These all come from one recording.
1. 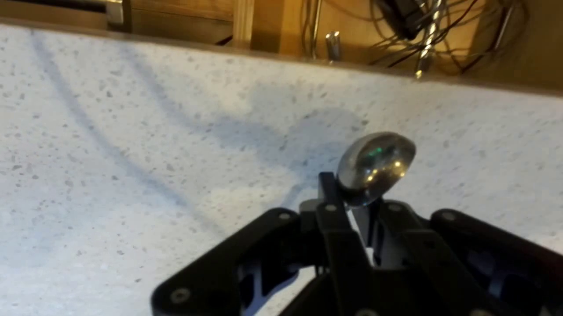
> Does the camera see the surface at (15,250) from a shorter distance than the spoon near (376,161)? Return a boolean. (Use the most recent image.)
false
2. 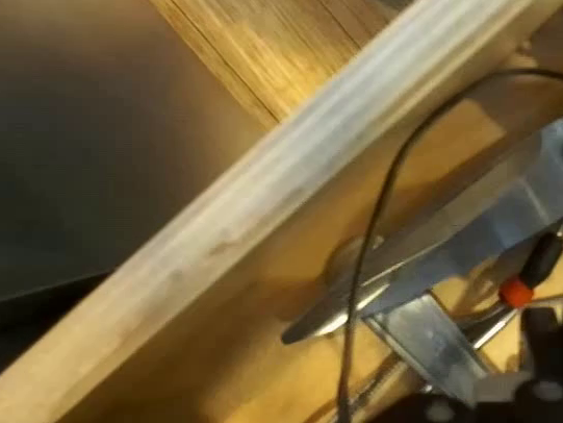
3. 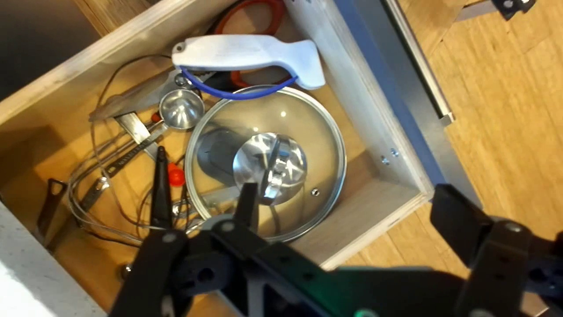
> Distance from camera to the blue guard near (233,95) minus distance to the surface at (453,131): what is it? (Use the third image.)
That's about -87.7 centimetres.
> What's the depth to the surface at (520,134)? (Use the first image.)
Roughly 18.6 centimetres.
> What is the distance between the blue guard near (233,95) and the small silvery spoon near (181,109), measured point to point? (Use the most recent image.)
About 5.9 centimetres.
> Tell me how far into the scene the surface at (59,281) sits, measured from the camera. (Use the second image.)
Estimated at 26.7 centimetres.
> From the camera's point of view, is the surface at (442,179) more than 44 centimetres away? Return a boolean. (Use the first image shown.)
false
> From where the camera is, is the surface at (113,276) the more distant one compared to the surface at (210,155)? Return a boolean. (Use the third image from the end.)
true
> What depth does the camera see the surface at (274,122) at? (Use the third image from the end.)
Depth: 17.5 centimetres.
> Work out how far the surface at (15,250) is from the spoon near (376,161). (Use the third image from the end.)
Roughly 22.2 centimetres.
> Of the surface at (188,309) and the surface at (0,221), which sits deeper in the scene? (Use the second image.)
The farther one is the surface at (0,221).
